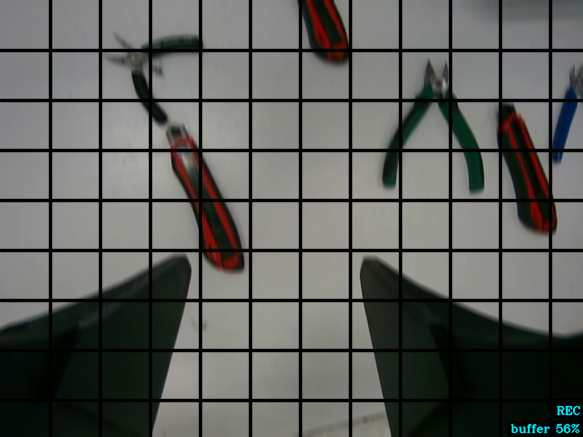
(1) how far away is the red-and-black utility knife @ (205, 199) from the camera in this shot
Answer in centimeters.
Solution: 35.3 centimeters
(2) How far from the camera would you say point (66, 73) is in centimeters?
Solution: 35.1 centimeters
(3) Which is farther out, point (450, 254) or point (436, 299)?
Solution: point (450, 254)
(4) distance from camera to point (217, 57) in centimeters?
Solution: 37.1 centimeters
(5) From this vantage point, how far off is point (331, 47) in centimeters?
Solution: 37.1 centimeters
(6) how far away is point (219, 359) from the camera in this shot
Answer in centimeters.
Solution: 36.8 centimeters
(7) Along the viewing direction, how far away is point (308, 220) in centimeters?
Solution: 38.2 centimeters
